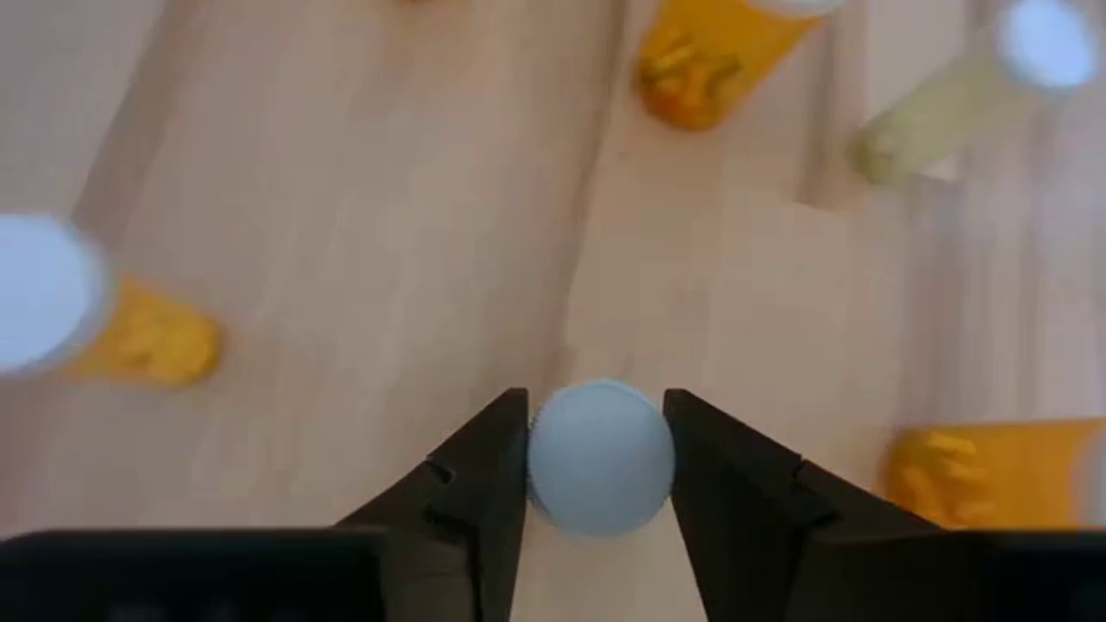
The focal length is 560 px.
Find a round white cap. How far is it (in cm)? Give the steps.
Position in the image: (600, 451)
Opposite edges: (594, 383), (608, 536)
Span in the image = √((608 − 594)² + (536 − 383)²) = 154 px
Physical span ≈ 2.5 cm
Depth = focal length × physical span / span in the image = 560 × 2.5 / 154 = 9.1 cm
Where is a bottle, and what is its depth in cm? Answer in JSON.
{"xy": [716, 44], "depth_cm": 15.4}
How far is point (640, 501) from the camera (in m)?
0.093
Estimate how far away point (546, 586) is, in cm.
15.3
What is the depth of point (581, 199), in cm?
17.9
